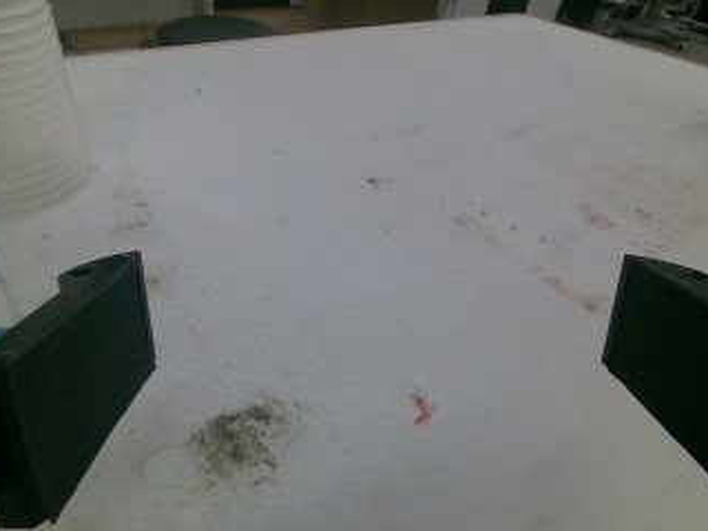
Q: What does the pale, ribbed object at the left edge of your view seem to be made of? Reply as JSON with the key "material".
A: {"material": "plastic"}
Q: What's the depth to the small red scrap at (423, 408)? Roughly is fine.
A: 148 mm
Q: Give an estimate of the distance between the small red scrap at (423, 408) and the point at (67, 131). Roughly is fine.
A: 188 mm
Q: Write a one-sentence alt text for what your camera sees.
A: A stained white tabletop with a small red scrap on it, seen between two dark gripper fingers.
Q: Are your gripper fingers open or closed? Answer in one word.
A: Open
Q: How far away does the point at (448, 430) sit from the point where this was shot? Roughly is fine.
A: 142 mm
